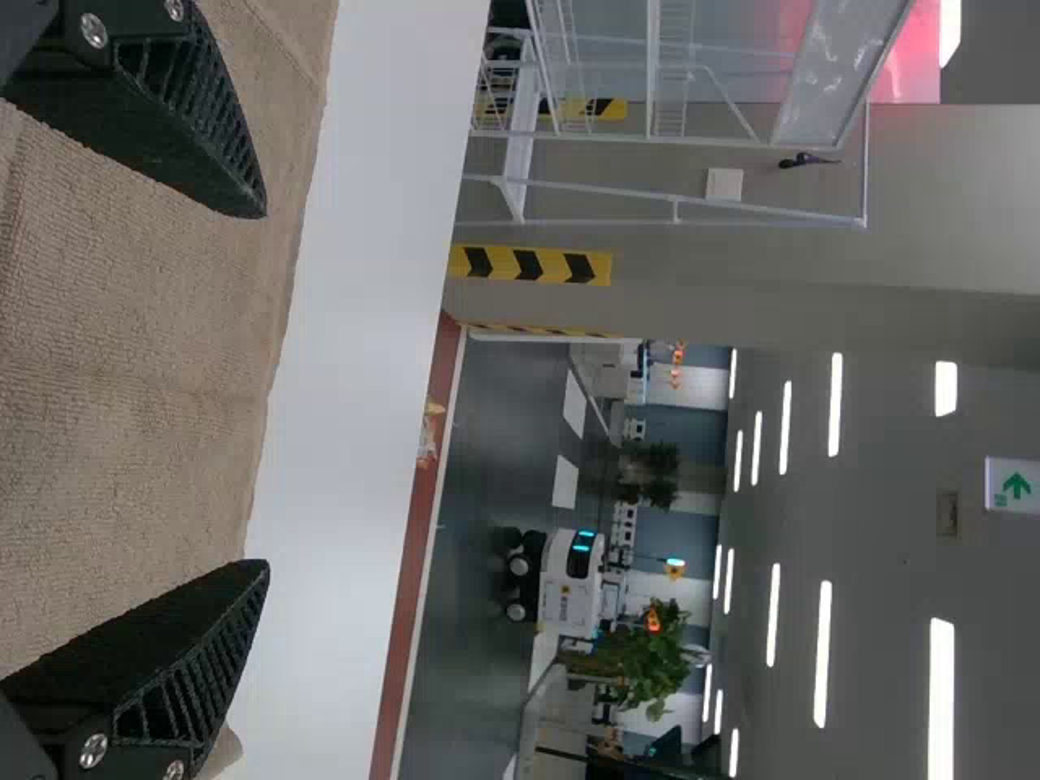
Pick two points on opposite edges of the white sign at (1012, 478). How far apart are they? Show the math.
True size ≈ 21.4 cm
Endpoints: (1012, 460), (1012, 511)
Size in the image = 511 − 460 = 51 px
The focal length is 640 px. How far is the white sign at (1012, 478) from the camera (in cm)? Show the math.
Depth = focal length × true size ÷ size in the image = 640 × 21.4 ÷ 51 = 268.5 cm
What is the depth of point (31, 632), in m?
0.231
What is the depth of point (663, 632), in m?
9.314
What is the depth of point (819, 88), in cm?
157.3
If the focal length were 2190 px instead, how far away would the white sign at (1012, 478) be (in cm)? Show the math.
Depth = focal length × true size ÷ size in the image = 2190 × 21.4 ÷ 51 = 918.9 cm
